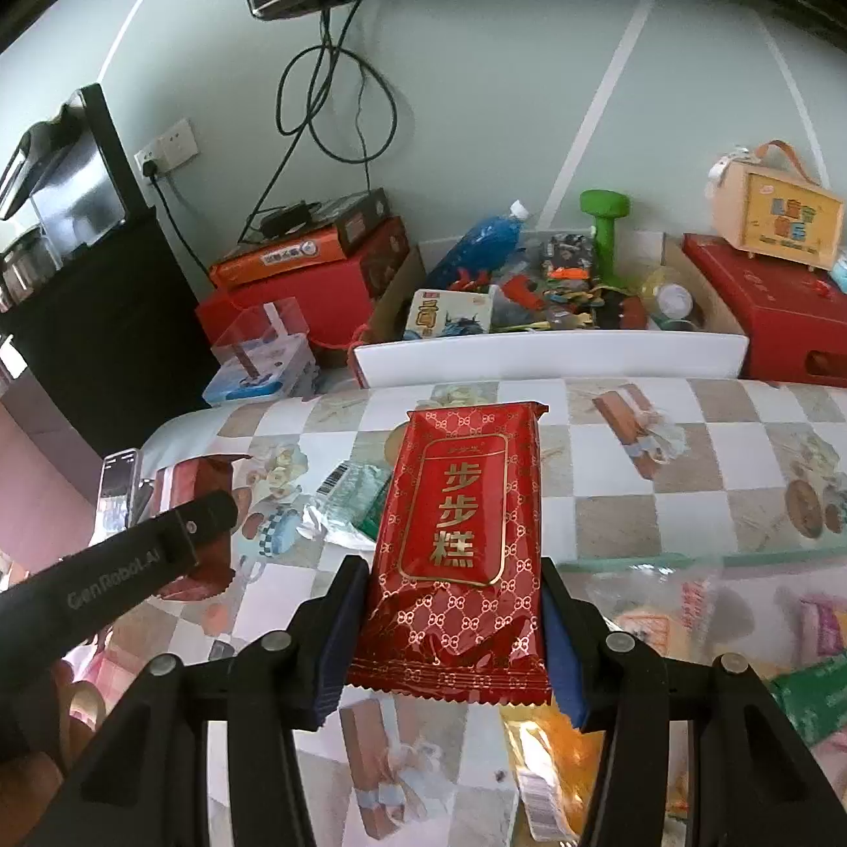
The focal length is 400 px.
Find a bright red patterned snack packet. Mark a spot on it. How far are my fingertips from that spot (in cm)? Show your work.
Where the fingertips would meet: at (446, 570), depth: about 12.9 cm
Bright red patterned snack packet: at (462, 541), depth: about 11.5 cm
Forward = object depth - fingertip depth = 11.5 - 12.9 = -1.4 cm
Right of the fingertips: about 0.5 cm
Down from the fingertips: about -1.3 cm
Total distance = sqrt(forward^2 + right^2 + down^2) = sqrt((-1.4)^2 + 0.5^2 + (-1.3)^2) = 2.0 cm
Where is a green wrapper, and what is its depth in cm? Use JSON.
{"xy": [358, 502], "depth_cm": 27.5}
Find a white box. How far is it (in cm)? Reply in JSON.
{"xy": [547, 359], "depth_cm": 36.4}
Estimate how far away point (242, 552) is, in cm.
30.4
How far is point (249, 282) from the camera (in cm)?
49.6
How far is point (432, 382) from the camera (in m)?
0.40
